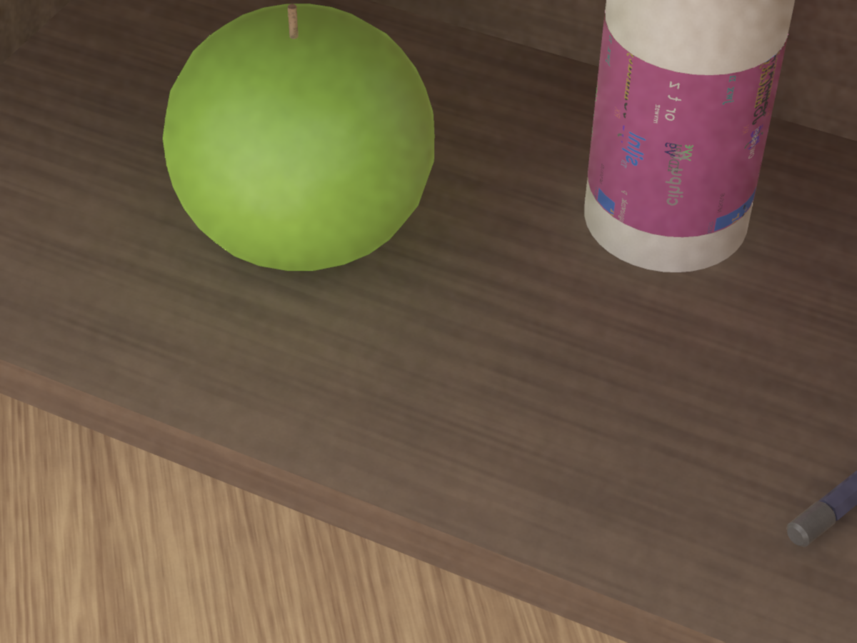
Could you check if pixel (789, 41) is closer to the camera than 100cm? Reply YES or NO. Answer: YES
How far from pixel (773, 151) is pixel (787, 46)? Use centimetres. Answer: ~3.5cm
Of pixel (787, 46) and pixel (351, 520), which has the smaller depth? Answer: pixel (351, 520)
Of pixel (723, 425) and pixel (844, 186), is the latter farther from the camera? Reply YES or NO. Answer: YES
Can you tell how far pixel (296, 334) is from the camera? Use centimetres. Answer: ~48.5cm
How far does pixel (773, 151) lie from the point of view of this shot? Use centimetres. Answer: ~54.6cm
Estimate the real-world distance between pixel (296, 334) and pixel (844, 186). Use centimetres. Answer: ~19.0cm
